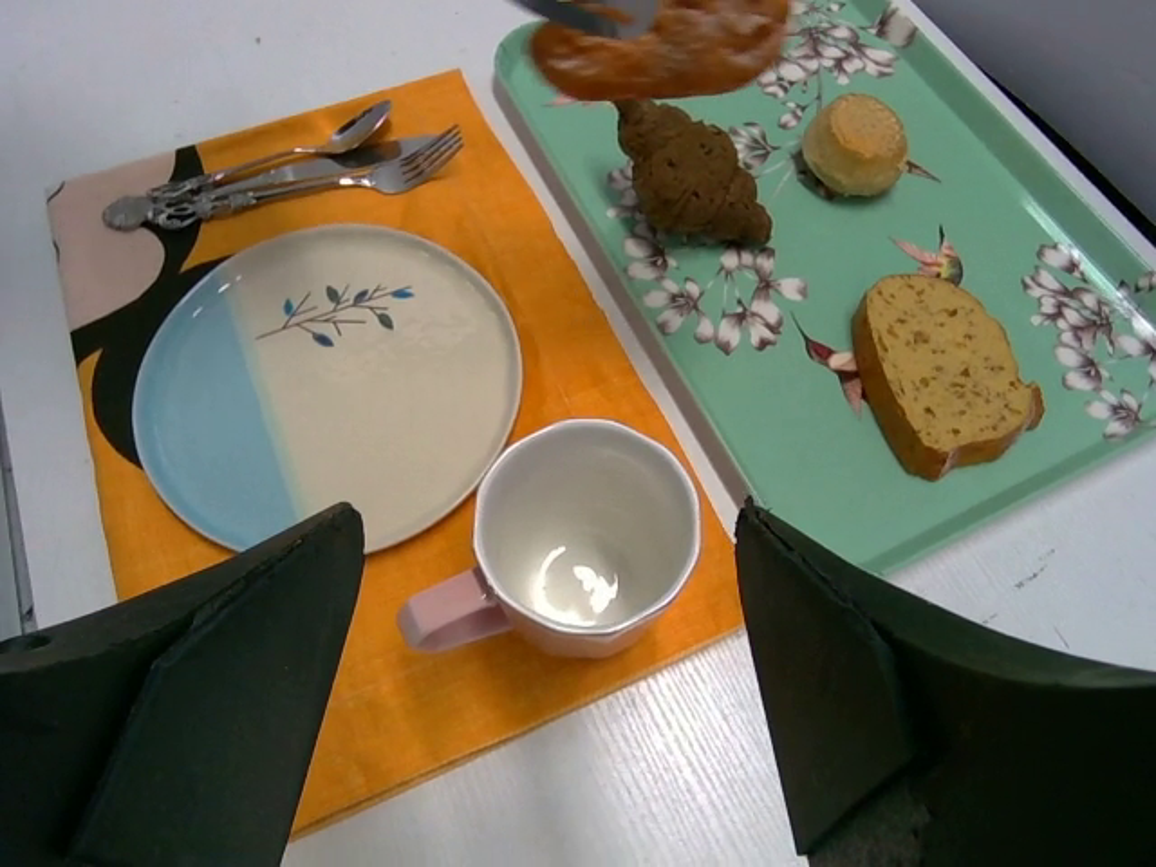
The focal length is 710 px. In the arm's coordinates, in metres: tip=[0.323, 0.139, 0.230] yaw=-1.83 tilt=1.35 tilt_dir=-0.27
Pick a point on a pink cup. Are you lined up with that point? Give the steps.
Pink cup: pixel (587, 531)
Going straight down, the gripper lands at: (541, 628)
Gap right in the picture ≈ 0.021 m
Gap up in the picture ≈ 0.064 m
Picture right, in the arm's axes = (cos(yaw), sin(yaw)) = (cos(-1.83), sin(-1.83)) = (-0.256, -0.967)
Picture up, in the arm's axes = (-sin(yaw), cos(yaw)) = (0.967, -0.256)
Move = gap right × picture right + gap up × picture up = 0.021 × (-0.256, -0.967) + 0.064 × (0.967, -0.256) = (0.057, -0.037) m
Target = tip + move = (0.323, 0.139) + (0.057, -0.037) = (0.380, 0.102) m
Distance to move = √(0.057² + (-0.037)²) = 0.068 m
Lined up (within 0.02 m)? 0.068 ≥ 0.02, so no
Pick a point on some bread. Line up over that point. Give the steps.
Bread: pixel (949, 401)
Going straight down, the gripper lands at: (541, 628)
Gap right in the picture ≈ 0.218 m
Gap up in the picture ≈ 0.142 m
Picture right, in the arm's axes = (cos(yaw), sin(yaw)) = (cos(-1.83), sin(-1.83)) = (-0.256, -0.967)
Picture up, in the arm's axes = (-sin(yaw), cos(yaw)) = (0.967, -0.256)
Move = gap right × picture right + gap up × picture up = 0.218 × (-0.256, -0.967) + 0.142 × (0.967, -0.256) = (0.082, -0.247) m
Target = tip + move = (0.323, 0.139) + (0.082, -0.247) = (0.405, -0.108) m
Distance to move = √(0.082² + (-0.247)²) = 0.260 m
Already lined up (within 0.02 m)? 0.260 ≥ 0.02, so no
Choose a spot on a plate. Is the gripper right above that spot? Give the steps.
Plate: pixel (338, 362)
Going straight down, the gripper lands at: (541, 628)
Gap right in the picture ≈ -0.119 m
Gap up in the picture ≈ 0.167 m
Picture right, in the arm's axes = (cos(yaw), sin(yaw)) = (cos(-1.83), sin(-1.83)) = (-0.256, -0.967)
Picture up, in the arm's axes = (-sin(yaw), cos(yaw)) = (0.967, -0.256)
Move = gap right × picture right + gap up × picture up = -0.119 × (-0.256, -0.967) + 0.167 × (0.967, -0.256) = (0.192, 0.072) m
Target = tip + move = (0.323, 0.139) + (0.192, 0.072) = (0.515, 0.211) m
Distance to move = √(0.192² + 0.072²) = 0.205 m
Lined up (within 0.02 m)? 0.205 ≥ 0.02, so no
